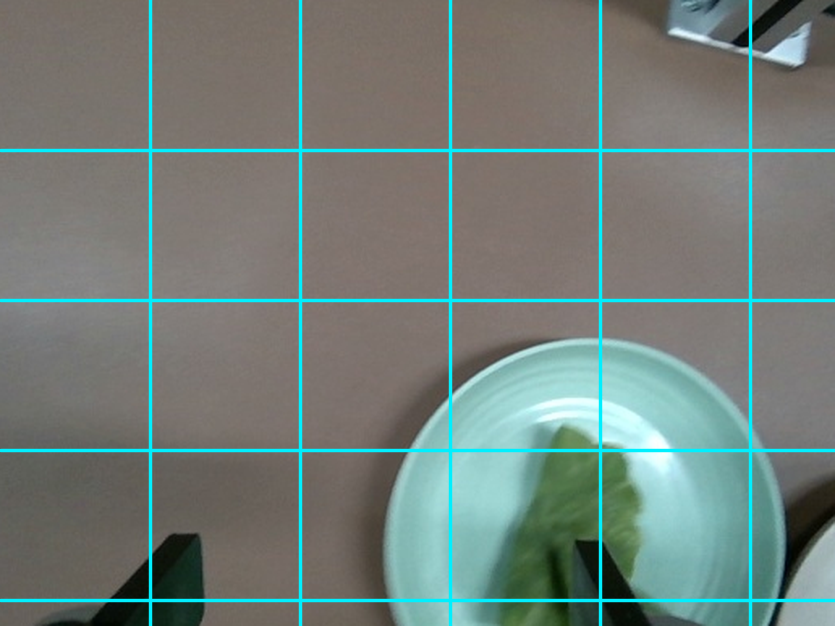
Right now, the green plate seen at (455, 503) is 15.5cm from the gripper tips.
